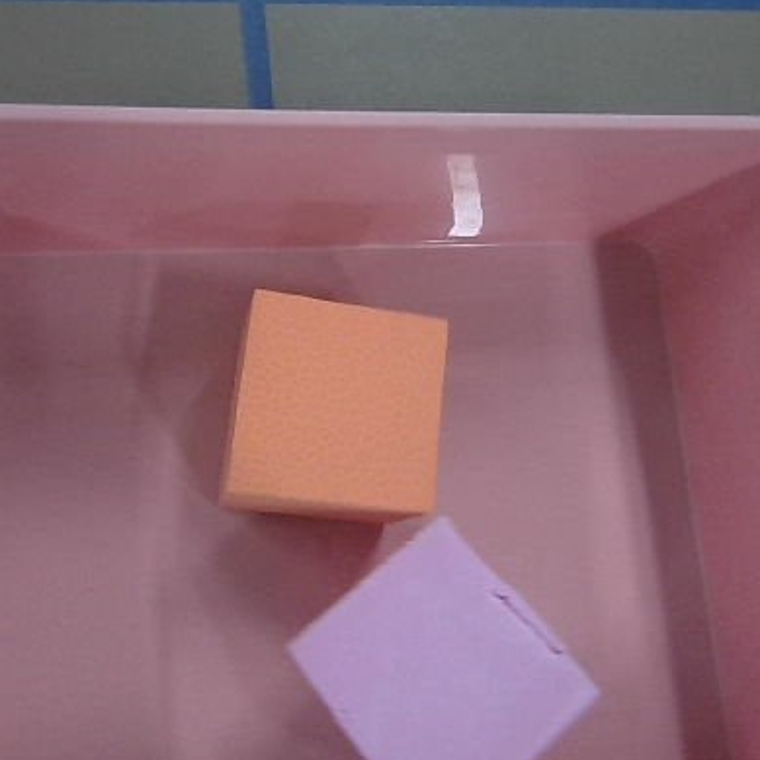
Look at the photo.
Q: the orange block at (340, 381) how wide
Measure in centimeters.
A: 6.2cm
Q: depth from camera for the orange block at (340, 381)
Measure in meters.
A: 0.276m
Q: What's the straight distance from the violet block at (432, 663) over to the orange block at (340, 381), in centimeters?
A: 8.4cm
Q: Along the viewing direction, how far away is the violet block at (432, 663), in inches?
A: 9.9in
